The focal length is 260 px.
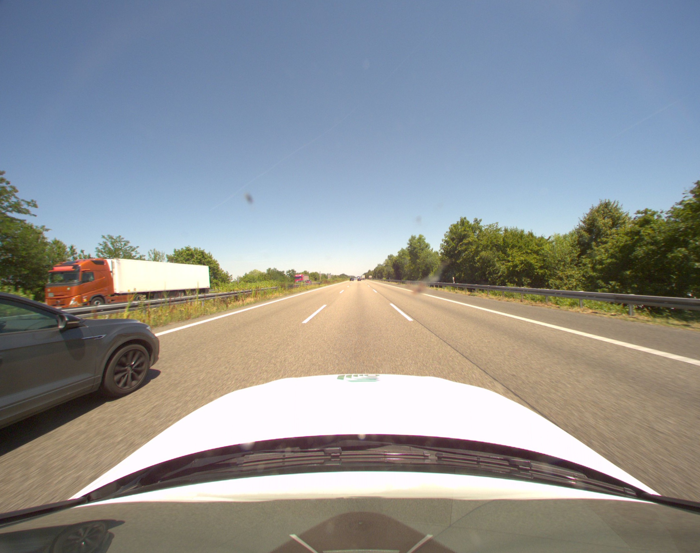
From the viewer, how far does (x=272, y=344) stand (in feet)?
19.8

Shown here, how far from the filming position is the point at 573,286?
18.6m

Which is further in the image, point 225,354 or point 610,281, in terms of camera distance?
point 610,281

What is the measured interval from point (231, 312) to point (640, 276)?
70.0 feet

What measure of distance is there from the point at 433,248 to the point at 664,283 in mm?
34225

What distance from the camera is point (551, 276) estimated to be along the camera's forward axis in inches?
837

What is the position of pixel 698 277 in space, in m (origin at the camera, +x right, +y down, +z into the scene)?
(14.47, 0.10, 11.03)

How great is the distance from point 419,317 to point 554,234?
20.2 metres

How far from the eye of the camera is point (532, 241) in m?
24.3

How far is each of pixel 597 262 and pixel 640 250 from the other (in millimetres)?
7083

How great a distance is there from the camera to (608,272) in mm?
16477

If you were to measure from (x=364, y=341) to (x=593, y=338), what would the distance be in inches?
209

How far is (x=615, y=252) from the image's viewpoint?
15970mm

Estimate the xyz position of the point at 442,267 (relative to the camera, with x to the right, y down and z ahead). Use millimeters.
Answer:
(13863, -1088, 41621)

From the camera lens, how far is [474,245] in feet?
83.0

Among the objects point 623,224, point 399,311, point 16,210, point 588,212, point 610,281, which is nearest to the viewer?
point 399,311

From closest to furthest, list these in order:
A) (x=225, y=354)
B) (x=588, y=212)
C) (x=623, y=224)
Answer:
(x=225, y=354) < (x=623, y=224) < (x=588, y=212)

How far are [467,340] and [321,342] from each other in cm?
342

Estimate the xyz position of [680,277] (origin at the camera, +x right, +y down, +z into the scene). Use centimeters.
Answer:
(1513, 13, 1216)

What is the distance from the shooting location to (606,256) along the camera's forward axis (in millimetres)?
15723

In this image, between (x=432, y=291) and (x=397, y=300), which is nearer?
(x=397, y=300)

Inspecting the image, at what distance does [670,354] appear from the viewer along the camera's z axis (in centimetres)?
477

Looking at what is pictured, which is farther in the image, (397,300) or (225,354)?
(397,300)
